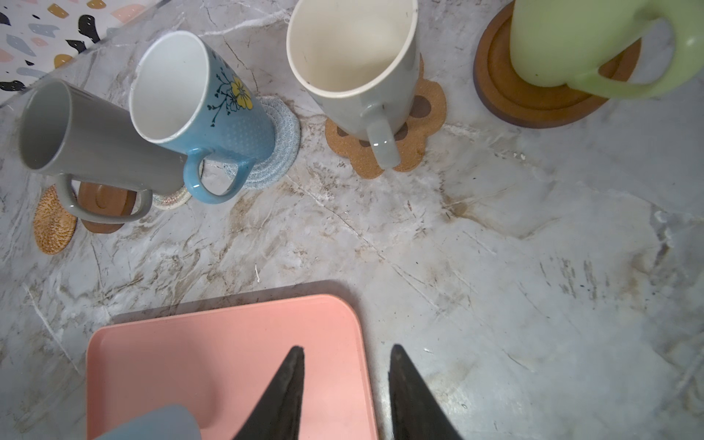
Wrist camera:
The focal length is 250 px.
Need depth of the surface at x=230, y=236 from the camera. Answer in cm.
about 29.1 centimetres

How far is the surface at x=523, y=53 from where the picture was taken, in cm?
about 17.9 centimetres

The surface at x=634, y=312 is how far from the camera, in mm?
about 175 millimetres

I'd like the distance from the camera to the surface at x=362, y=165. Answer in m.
about 0.243 metres

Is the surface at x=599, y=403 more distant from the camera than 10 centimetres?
yes

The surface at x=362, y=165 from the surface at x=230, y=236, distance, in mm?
about 174 millimetres

